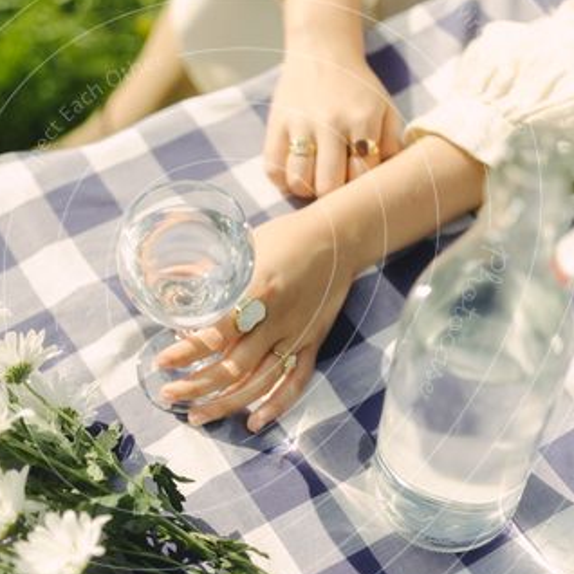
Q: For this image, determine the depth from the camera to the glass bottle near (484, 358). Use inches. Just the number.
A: 34.5
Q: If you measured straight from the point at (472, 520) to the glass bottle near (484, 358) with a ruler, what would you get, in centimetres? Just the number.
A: 9.4
